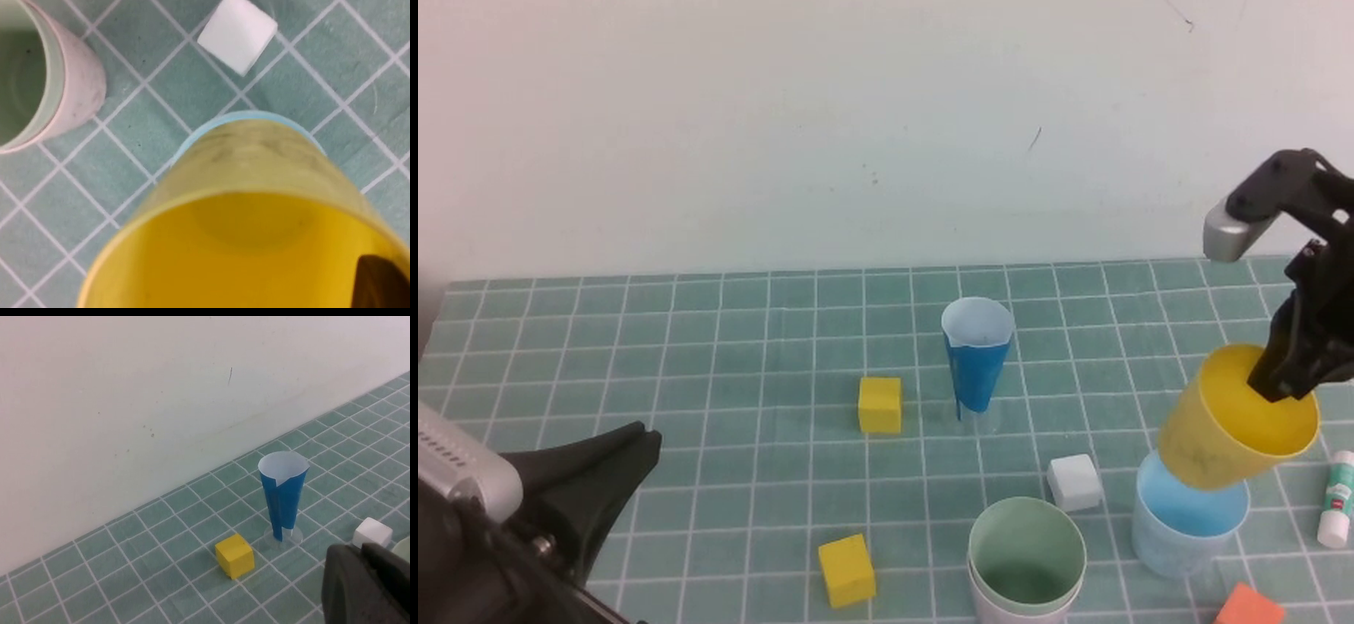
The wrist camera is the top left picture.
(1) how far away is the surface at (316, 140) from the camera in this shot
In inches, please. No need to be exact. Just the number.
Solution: 13
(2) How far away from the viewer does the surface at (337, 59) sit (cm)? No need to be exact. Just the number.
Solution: 32
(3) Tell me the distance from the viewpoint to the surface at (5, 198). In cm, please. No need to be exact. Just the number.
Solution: 35
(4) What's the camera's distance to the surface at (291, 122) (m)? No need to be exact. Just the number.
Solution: 0.32
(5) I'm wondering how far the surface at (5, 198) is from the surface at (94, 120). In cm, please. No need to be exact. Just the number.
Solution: 9
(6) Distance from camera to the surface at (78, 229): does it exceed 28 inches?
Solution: Nope.
